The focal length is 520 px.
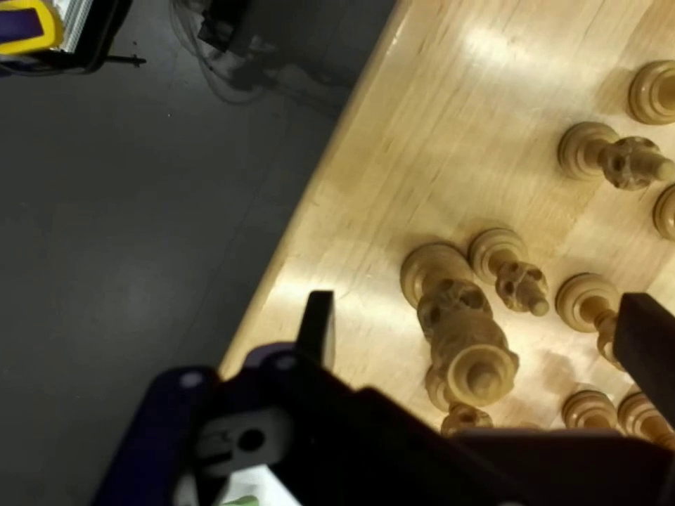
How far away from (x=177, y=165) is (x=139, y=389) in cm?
67.1

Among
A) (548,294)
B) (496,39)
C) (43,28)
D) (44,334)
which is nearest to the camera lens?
(496,39)

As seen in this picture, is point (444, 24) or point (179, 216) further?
point (179, 216)

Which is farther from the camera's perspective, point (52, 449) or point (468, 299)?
point (52, 449)

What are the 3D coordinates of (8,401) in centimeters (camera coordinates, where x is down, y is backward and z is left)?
(42.8, -157.2, 94.1)

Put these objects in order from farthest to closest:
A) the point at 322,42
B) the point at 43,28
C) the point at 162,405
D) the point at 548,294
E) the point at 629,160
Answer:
the point at 322,42 > the point at 43,28 > the point at 548,294 > the point at 629,160 > the point at 162,405

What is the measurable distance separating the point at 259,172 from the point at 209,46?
30.7 centimetres

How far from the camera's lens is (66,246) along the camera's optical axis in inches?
55.22

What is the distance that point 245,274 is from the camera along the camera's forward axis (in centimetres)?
139.8

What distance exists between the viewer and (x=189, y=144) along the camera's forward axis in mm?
1295

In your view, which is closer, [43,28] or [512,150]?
[512,150]

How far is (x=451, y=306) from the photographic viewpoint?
19.2 cm

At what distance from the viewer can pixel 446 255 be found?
242 millimetres

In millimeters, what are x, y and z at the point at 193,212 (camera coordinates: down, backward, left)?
(-103, -1351, 363)

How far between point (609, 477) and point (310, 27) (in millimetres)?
1245

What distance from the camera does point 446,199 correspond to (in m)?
0.249

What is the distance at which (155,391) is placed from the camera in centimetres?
10.5

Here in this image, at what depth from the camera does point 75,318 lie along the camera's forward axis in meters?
1.472

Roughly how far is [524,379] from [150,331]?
135.4 cm

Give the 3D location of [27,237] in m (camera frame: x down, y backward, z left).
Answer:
(-0.041, -1.401, 0.791)

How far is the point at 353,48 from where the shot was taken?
3.935ft

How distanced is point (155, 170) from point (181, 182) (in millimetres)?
65

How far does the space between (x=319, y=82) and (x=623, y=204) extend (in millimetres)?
1072
